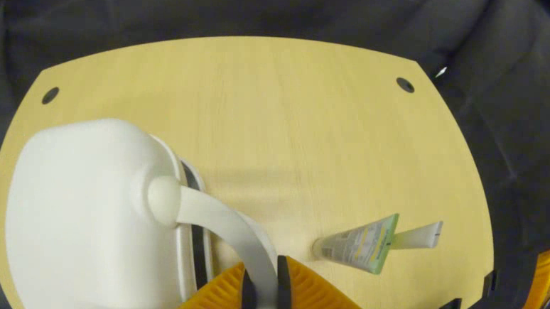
I want to know how far point (386, 295) is from the camera. Give it in cm. Answer in JSON. Answer: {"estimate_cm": 30.8}
In this picture, how far from the camera is point (385, 285), in cm? Answer in JSON. Answer: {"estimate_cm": 31.9}
At what distance from the camera does point (123, 62) appear, in cm? Answer in JSON. Answer: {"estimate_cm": 49.6}
